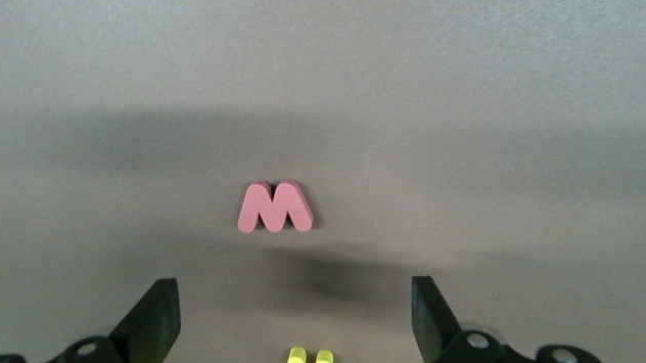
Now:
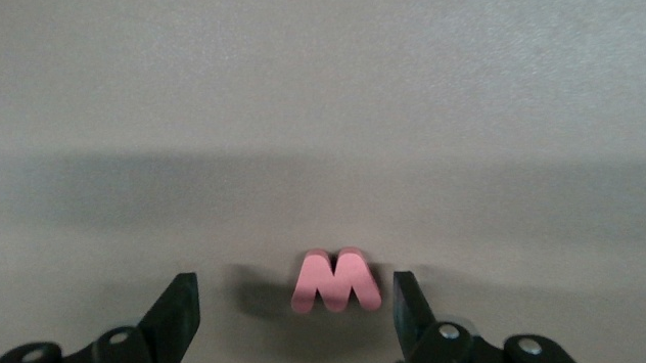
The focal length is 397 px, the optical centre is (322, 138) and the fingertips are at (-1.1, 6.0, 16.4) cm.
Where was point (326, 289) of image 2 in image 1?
[266, 213]
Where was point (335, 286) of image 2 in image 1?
[274, 211]
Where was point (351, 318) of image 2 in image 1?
[289, 238]
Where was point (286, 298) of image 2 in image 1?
[235, 221]
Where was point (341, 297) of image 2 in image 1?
[279, 219]
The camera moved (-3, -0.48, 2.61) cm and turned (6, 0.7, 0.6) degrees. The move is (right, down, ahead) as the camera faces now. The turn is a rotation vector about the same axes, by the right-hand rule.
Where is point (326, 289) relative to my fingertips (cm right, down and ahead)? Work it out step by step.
Same point in image 1: (266, 213)
Lens distortion: small
With the camera's turn undone = (266, 213) rotated by (-6, -0.7, -0.6) degrees = (261, 258)
Shift in x = 261 - 326 = -65 px
Pixels from centre = 261 - 322 = -61 px
Depth = (focal length * move right - pixels from centre * move ahead) / shift = (397 * (-3) - (-61) * 2.61) / (-65) = (-1191 - (-159.21)) / (-65) = -1031.79 / (-65) = 15.9 cm
Right of the camera = (x - centre x) * depth / focal length = (326 - 322) * 15.9 / 397 = 0.2 cm
Down from the camera = (y - centre y) * depth / focal length = (289 - 138) * 15.9 / 397 = 6.0 cm
From the fingertips = (right, down, depth) - fingertips = (0.2, 6.0, 15.9) - (-1.1, 6.0, 16.4) = (1.3, 0.0, -0.5) cm
If I closed now, would that point be between the fingertips? yes
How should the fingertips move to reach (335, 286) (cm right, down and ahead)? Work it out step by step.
Same point in image 1: (274, 211)
Lens distortion: small
With the camera's turn undone = (274, 211) rotated by (-6, -0.7, -0.6) degrees = (269, 256)
Shift in x = 269 - 335 = -66 px
Pixels from centre = 269 - 322 = -53 px
Depth = (focal length * move right - pixels from centre * move ahead) / shift = (397 * (-3) - (-53) * 2.61) / (-66) = (-1191 - (-138.33)) / (-66) = -1052.67 / (-66) = 15.9 cm
Right of the camera = (x - centre x) * depth / focal length = (335 - 322) * 15.9 / 397 = 0.5 cm
Down from the camera = (y - centre y) * depth / focal length = (286 - 138) * 15.9 / 397 = 5.9 cm
From the fingertips = (right, down, depth) - fingertips = (0.5, 5.9, 15.9) - (-1.1, 6.0, 16.4) = (1.6, -0.1, -0.5) cm
If I closed now, would that point be between the fingertips? yes
